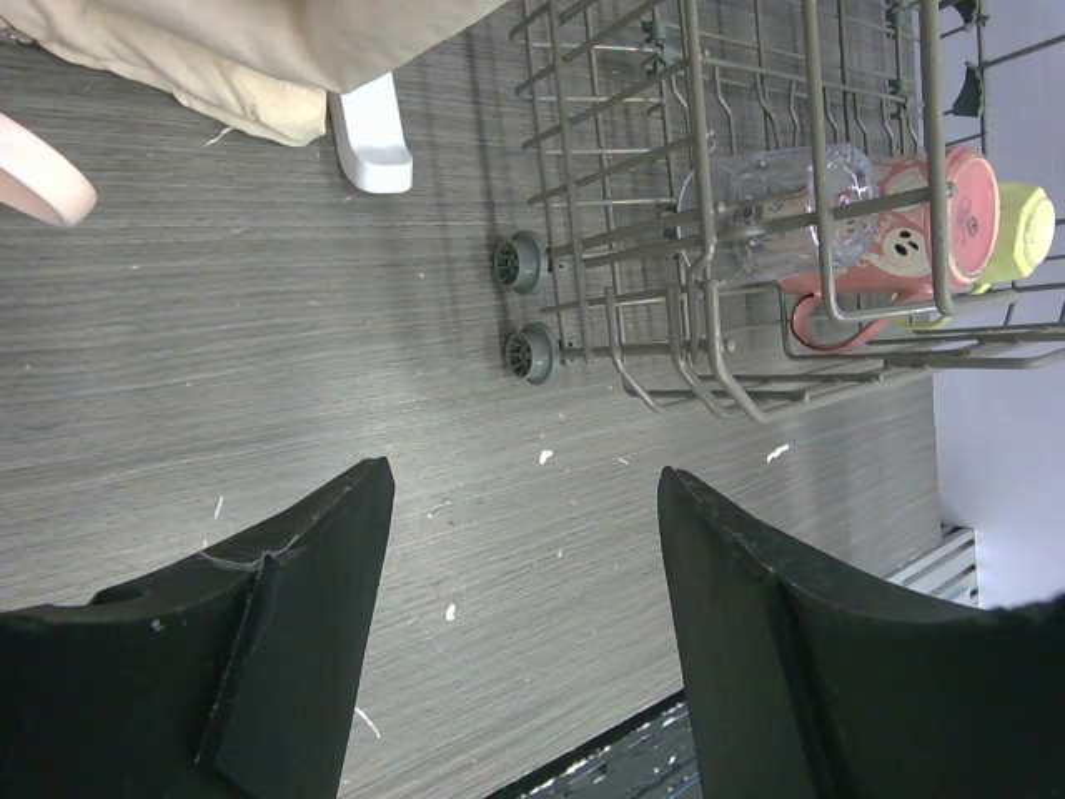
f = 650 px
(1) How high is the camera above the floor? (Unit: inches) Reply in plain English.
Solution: The lens's height over the floor is 12.8 inches.
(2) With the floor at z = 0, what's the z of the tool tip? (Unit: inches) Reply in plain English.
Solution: To bring its tips level with the floor, the hand must descend 7.9 inches.
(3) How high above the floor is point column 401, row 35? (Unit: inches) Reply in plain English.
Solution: Relative to the floor, the height of point column 401, row 35 is 6.3 inches.
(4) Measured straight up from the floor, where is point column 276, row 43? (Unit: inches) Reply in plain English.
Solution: Relative to the floor, the height of point column 276, row 43 is 4.2 inches.
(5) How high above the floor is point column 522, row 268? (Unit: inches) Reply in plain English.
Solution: Point column 522, row 268 is 0.9 inches above the floor.
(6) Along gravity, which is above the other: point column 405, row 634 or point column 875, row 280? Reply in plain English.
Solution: Of point column 405, row 634 and point column 875, row 280, point column 875, row 280 is higher.
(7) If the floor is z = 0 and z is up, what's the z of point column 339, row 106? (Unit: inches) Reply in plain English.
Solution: Measured up from the floor, point column 339, row 106 is at 0.7 inches.
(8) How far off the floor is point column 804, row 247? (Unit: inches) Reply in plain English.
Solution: Point column 804, row 247 is 4.5 inches above the floor.
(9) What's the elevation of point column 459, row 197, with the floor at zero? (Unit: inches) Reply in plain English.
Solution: Relative to the floor, the height of point column 459, row 197 is 0.0 inches.
